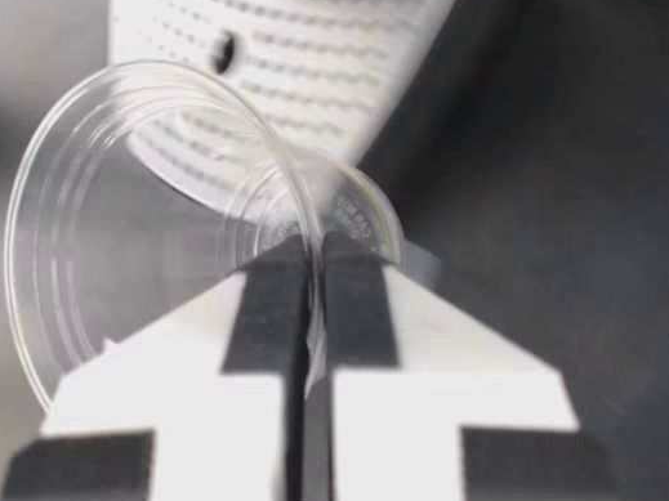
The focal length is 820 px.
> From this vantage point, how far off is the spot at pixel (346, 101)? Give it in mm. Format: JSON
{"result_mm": 276}
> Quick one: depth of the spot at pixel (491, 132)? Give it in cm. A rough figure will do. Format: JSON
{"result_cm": 27}
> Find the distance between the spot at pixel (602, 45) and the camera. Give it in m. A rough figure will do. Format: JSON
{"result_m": 0.24}
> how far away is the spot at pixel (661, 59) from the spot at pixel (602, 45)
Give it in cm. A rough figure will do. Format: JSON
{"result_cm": 2}
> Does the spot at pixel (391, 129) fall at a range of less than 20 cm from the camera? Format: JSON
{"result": false}
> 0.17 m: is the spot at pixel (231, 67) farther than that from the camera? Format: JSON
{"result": true}
